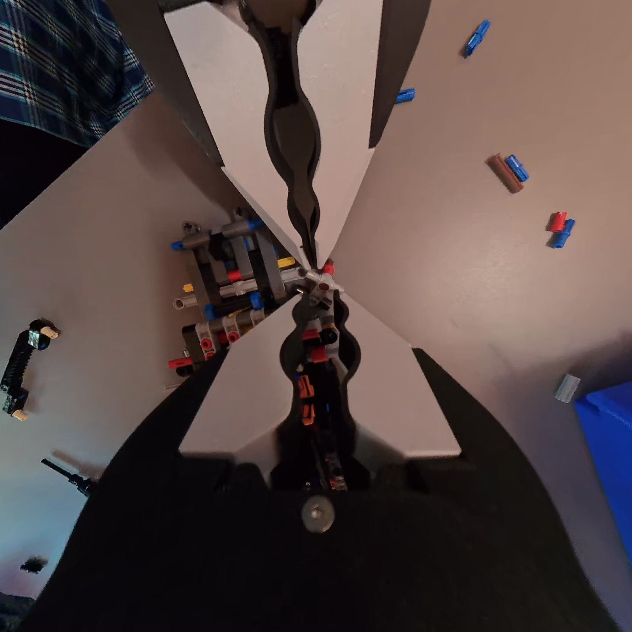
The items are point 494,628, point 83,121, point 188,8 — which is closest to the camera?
point 494,628

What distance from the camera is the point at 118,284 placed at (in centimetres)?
19.7

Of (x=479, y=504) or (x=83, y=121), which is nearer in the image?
(x=479, y=504)

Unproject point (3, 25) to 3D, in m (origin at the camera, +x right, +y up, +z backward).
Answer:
(-0.148, 0.138, -0.138)

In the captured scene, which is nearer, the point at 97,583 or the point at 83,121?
the point at 97,583

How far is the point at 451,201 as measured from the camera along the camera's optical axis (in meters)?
0.161

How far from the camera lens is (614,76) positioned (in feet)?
0.464

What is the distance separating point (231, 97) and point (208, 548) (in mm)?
122

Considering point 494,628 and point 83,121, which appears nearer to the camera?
point 494,628

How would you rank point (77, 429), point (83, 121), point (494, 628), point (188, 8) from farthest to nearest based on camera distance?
point (77, 429), point (83, 121), point (188, 8), point (494, 628)

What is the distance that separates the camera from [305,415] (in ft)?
0.522

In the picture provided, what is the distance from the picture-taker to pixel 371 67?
0.089 metres

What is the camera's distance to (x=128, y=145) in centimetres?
18.0

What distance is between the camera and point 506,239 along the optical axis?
0.160m

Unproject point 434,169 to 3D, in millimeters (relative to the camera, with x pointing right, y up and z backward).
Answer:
(68, 84, -160)

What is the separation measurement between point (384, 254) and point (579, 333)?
12.5 centimetres

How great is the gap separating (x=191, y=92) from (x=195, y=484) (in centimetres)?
11.5

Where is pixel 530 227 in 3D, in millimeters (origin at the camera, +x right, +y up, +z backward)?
(123, 50, -157)

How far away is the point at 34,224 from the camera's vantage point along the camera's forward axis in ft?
0.647

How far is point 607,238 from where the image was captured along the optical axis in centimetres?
15.3

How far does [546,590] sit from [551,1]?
238mm

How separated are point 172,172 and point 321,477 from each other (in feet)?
0.692

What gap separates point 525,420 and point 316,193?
0.615 ft
